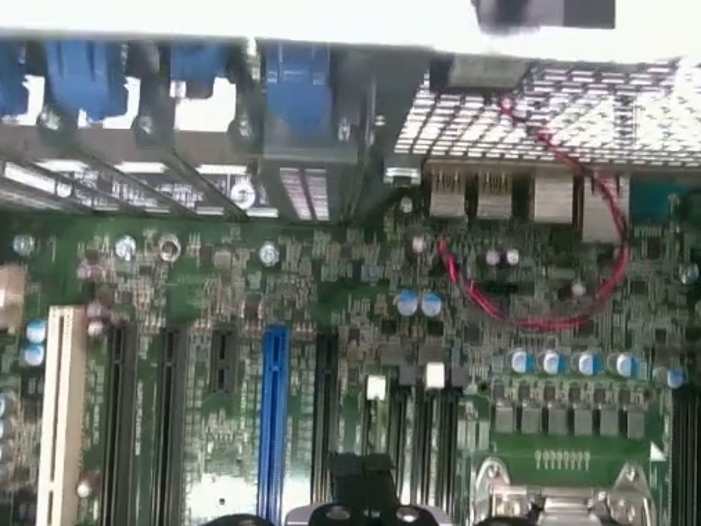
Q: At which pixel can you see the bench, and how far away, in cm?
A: The camera can't see the bench from here.
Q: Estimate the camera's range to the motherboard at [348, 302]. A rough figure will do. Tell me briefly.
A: The motherboard at [348, 302] has a depth from the camera of 22cm.
